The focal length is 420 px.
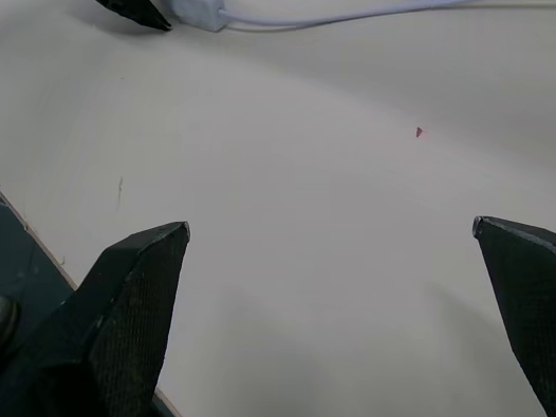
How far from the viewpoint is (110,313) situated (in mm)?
63

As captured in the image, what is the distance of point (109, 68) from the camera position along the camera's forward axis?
0.914 feet

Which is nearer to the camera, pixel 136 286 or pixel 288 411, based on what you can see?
pixel 136 286

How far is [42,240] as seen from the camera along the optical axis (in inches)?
8.24

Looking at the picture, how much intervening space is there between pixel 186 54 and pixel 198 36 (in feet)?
0.066

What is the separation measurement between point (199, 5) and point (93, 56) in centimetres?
8.2

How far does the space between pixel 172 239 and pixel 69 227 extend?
5.59 inches

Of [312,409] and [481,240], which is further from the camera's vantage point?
[312,409]

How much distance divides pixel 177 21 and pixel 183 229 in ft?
0.818

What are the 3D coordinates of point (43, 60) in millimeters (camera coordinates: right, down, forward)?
(-164, -104, 292)

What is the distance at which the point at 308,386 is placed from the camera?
0.142m

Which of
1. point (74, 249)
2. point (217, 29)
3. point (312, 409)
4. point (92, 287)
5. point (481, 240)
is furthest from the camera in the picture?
point (217, 29)

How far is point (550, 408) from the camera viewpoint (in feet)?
0.236

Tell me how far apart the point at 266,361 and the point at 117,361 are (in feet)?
0.300

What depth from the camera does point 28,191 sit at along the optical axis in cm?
22.9

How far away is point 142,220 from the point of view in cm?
20.3

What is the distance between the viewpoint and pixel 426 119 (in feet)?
0.677

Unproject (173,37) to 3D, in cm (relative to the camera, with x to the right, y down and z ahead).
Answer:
(-7.3, -12.0, 29.0)

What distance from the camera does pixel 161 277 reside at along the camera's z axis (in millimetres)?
85

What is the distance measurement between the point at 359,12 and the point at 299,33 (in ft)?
0.136

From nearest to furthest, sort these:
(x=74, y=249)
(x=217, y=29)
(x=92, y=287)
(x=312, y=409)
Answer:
1. (x=92, y=287)
2. (x=312, y=409)
3. (x=74, y=249)
4. (x=217, y=29)

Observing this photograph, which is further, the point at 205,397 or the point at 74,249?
the point at 74,249

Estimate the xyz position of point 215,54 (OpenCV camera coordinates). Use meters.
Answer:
(-0.041, -0.101, 0.271)
